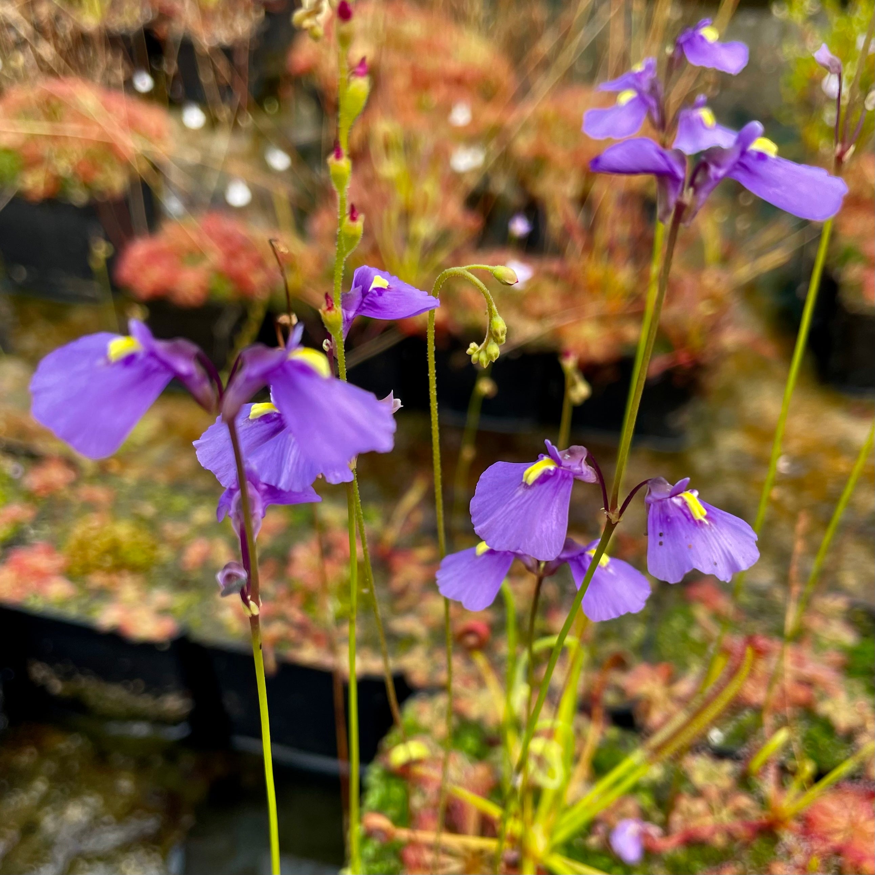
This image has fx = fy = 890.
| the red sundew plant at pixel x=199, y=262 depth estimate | 0.212 metres |
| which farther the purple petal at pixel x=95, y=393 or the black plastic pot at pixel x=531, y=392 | the black plastic pot |
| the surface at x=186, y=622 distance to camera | 0.157 metres |
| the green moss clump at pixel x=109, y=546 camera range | 0.170 metres |
